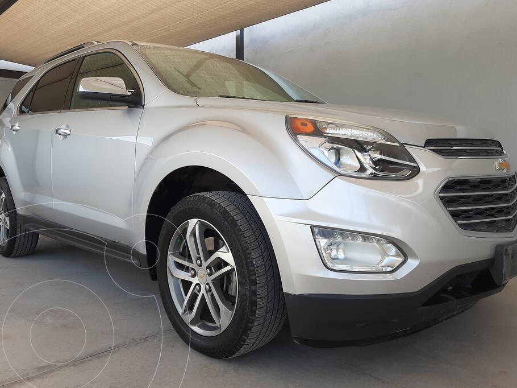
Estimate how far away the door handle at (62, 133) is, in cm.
264.5
